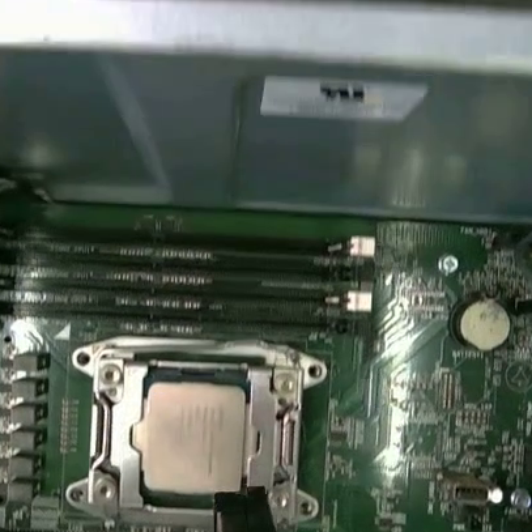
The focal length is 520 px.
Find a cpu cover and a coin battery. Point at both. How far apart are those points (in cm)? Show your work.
Cpu cover: at (110, 430), depth ≈ 20.7 cm
Coin battery: at (482, 324), depth ≈ 20.5 cm
Offset in the image plane ≈ 15.4 cm
Depth offset = 20.7 - 20.5 = 0.2 cm
Distance = sqrt(offset in the image plane^2 + depth offset^2) = sqrt(15.4^2 + 0.2^2) = 15.4 cm
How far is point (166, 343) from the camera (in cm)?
20.9
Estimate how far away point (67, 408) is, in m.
0.211
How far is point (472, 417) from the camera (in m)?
0.211
